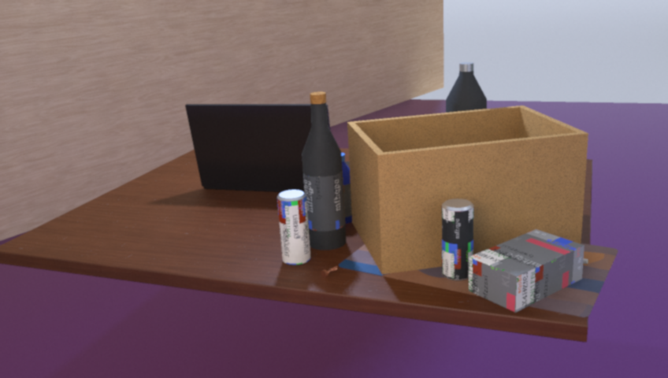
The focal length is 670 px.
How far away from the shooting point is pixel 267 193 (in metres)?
1.645

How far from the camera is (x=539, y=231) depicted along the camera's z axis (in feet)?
3.830

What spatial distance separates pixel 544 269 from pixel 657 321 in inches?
53.62

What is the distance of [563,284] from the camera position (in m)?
1.092

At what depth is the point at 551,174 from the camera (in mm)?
1180

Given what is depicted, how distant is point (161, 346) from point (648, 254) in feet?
6.184

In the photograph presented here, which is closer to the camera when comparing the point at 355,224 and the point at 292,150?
the point at 355,224

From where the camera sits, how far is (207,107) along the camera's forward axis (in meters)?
1.589

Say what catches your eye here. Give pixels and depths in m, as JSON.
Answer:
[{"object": "bottle", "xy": [323, 181], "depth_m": 1.252}, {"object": "laptop", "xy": [250, 145], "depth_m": 1.605}, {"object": "can", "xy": [294, 227], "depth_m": 1.208}]

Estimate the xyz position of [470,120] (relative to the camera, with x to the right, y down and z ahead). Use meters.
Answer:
(0.285, -0.144, 1.387)

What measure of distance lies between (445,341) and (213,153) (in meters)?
0.993

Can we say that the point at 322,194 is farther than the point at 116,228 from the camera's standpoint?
No

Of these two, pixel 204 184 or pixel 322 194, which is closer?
pixel 322 194

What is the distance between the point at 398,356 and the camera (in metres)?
2.059

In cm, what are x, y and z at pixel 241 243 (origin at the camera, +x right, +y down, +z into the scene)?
(-18.8, 11.1, 135.2)

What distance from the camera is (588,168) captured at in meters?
1.687

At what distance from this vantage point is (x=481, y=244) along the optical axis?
1199 millimetres

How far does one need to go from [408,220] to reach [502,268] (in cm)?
19.2
